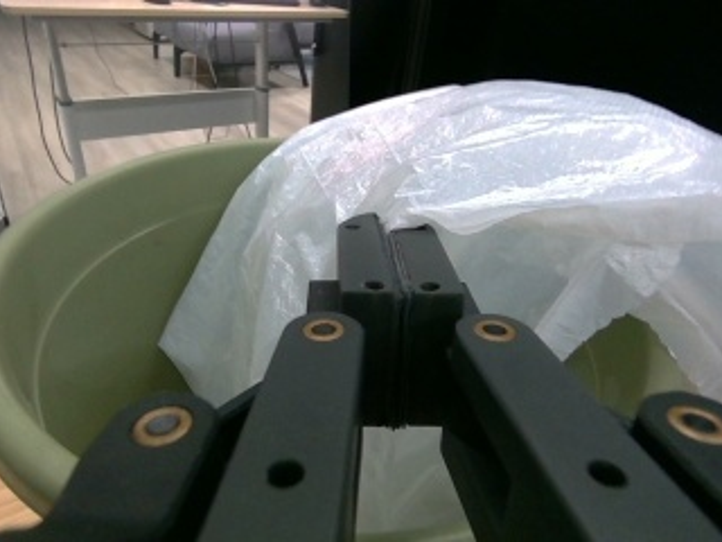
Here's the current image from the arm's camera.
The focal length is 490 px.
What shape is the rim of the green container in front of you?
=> The rim is rounded.
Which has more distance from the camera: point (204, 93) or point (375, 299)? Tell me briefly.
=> I think point (204, 93).
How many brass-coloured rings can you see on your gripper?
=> There are four brass-coloured rings.
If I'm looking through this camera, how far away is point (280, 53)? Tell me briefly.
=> Roughly 3431 millimeters from the viewpoint.
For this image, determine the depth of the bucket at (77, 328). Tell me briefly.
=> Approximately 176 millimeters.
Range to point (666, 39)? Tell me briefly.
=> Somewhere near 1007 millimeters.
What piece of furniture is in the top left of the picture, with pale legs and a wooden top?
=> It's a table or desk.
